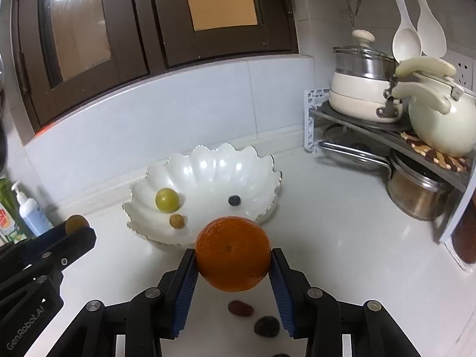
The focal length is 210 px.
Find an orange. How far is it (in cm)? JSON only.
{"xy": [232, 249], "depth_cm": 10.4}
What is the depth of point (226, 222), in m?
0.11
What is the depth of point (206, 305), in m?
0.24
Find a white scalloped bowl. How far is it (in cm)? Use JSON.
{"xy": [206, 176], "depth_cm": 45.3}
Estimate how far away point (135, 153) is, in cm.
43.2
